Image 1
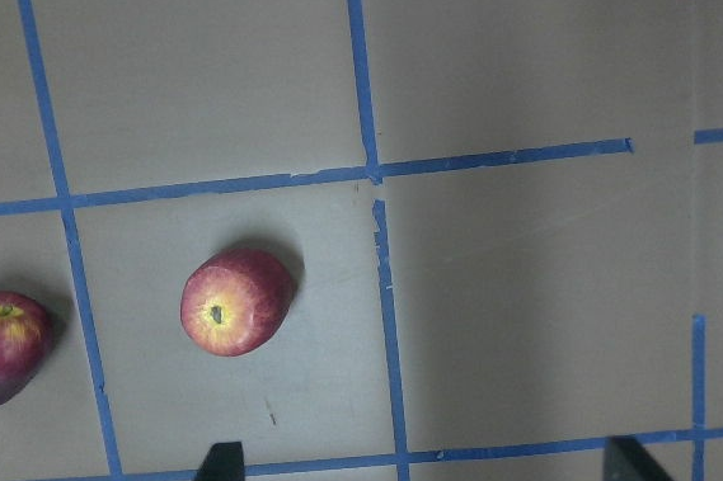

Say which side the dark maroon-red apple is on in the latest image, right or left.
left

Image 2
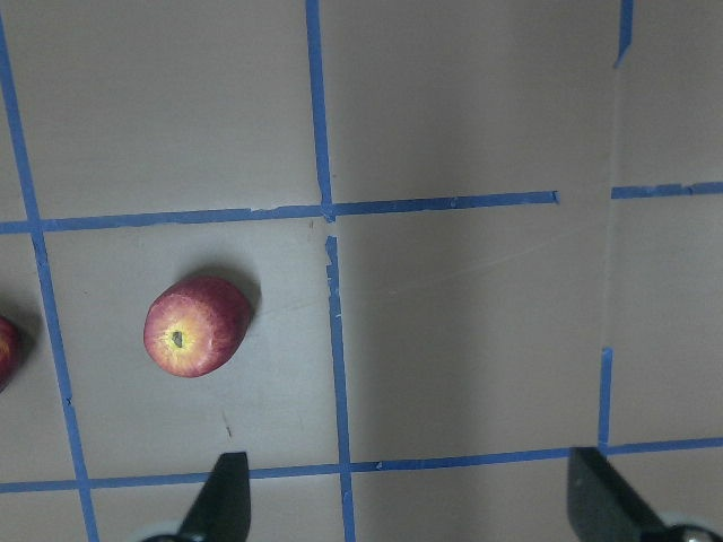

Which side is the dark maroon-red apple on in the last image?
left

